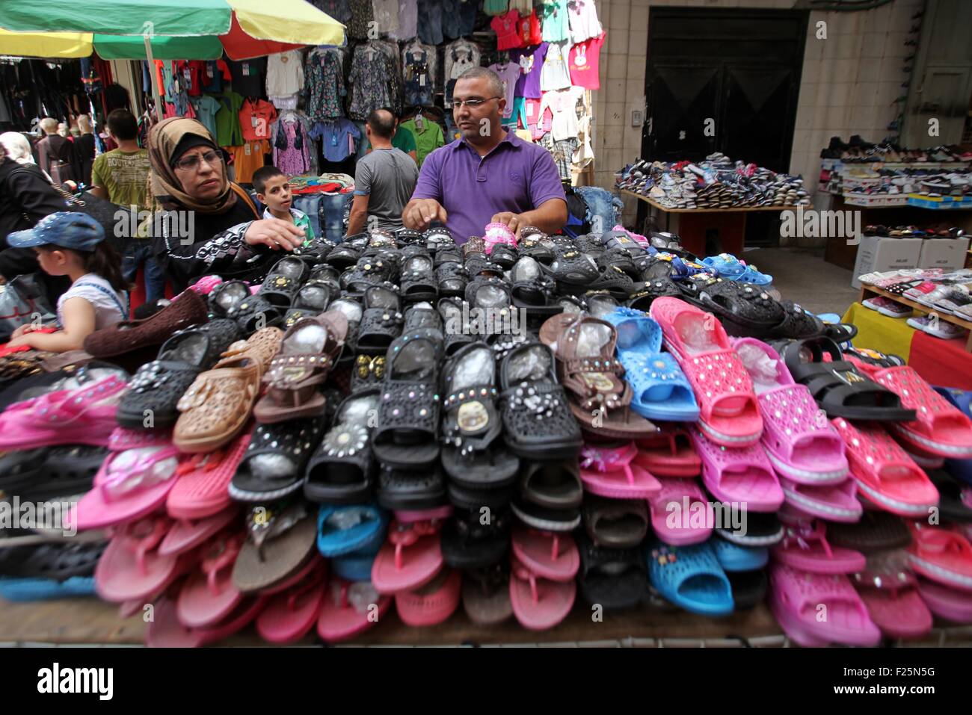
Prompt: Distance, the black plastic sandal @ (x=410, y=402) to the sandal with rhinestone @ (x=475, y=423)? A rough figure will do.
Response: 9 cm.

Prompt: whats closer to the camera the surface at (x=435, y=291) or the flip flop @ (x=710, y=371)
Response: The flip flop @ (x=710, y=371).

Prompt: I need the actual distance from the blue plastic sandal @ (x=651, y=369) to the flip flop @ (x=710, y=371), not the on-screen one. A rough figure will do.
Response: 8 cm.

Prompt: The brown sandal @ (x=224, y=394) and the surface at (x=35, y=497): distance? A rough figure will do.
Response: 27 cm.

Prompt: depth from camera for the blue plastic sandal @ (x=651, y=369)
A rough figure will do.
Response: 82 cm.

